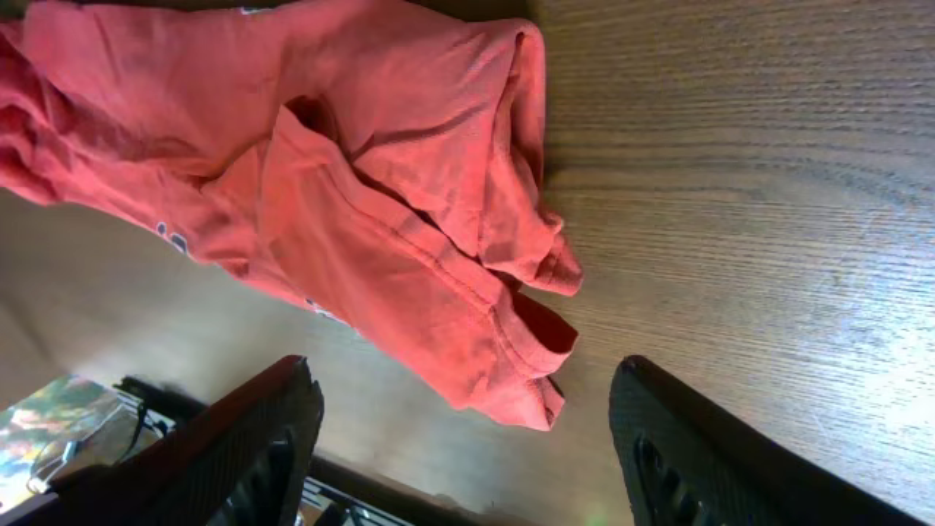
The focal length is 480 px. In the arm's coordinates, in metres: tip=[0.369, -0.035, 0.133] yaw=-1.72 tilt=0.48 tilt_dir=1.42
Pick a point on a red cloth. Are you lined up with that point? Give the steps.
Red cloth: at (307, 133)
Going straight down, the gripper lands at: (618, 216)
Gap right in the picture ≈ -0.135 m
Gap up in the picture ≈ 0.034 m
Picture right, in the arm's axes = (cos(yaw), sin(yaw)) = (cos(-1.72), sin(-1.72)) = (-0.149, -0.989)
Picture up, in the arm's axes = (-sin(yaw), cos(yaw)) = (0.989, -0.149)
Move = gap right × picture right + gap up × picture up = -0.135 × (-0.149, -0.989) + 0.034 × (0.989, -0.149) = (0.054, 0.128) m
Target = tip + move = (0.369, -0.035) + (0.054, 0.128) = (0.423, 0.093) m
Length of the move = √(0.054² + 0.128²) = 0.139 m
Lined up (within 0.02 m)? 0.139 ≥ 0.02, so no
